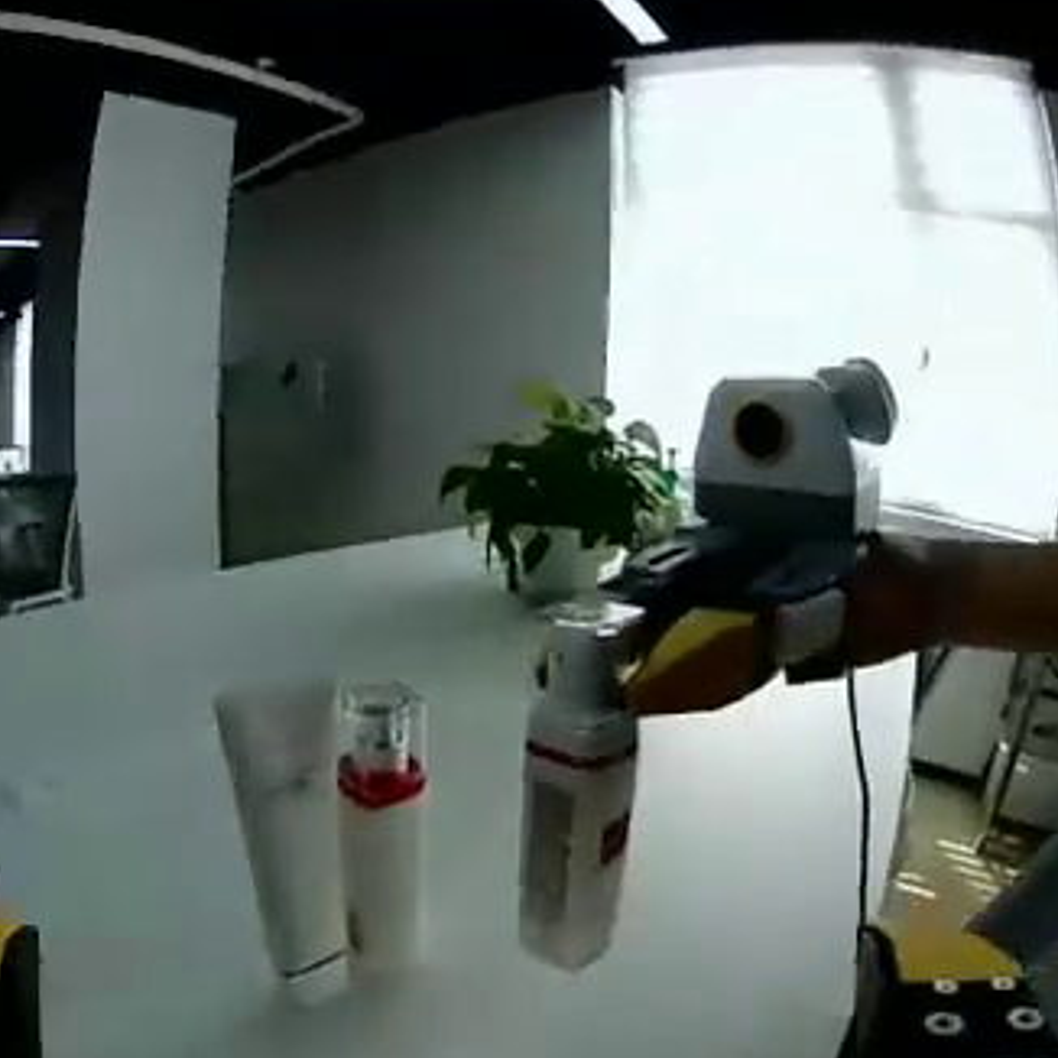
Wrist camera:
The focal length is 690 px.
Given the small white bottle at (582, 725) and the potted plant, return the one closer to the camera. Return JSON.
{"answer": "small white bottle"}

